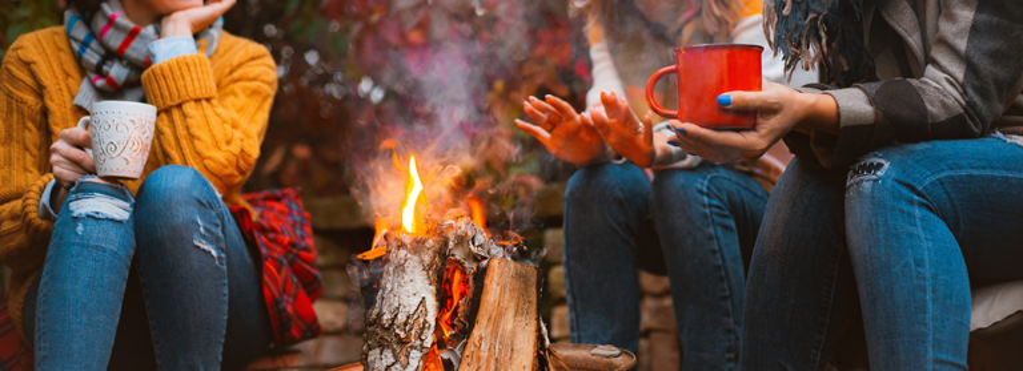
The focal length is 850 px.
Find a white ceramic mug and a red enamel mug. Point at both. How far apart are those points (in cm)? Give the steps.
White ceramic mug: pixel (120, 137), depth ≈ 109.0 cm
Red enamel mug: pixel (710, 84), depth ≈ 90.2 cm
Difference in the image plane ≈ 71.1 cm
Depth difference = 109.0 − 90.2 = 18.8 cm
Total distance = √(difference in the image plane² + depth difference²) = √(71.1² + 18.8²) = 73.5 cm
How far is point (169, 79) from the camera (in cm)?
131.1
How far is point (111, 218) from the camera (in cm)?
109.6
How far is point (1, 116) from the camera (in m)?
1.332
